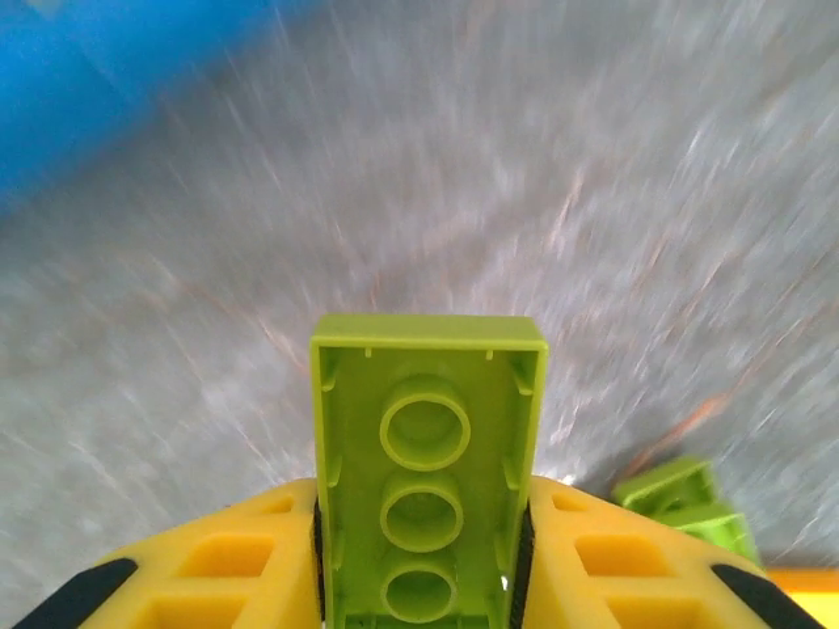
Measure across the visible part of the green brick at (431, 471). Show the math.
True span ≈ 3.1 cm
Edge pixels: (319, 471), (530, 471)
Span in the image = 530 - 319 = 211 px
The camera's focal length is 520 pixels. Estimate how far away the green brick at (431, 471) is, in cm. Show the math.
Depth = focal length · true span / span in the image = 520 · 3.1 / 211 = 7.6 cm
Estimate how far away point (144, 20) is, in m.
0.112
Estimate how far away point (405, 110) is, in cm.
16.9
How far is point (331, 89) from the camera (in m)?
0.166
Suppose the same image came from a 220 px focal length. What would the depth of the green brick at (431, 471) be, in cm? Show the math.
Depth = focal length · true span / span in the image = 220 · 3.1 / 211 = 3.2 cm
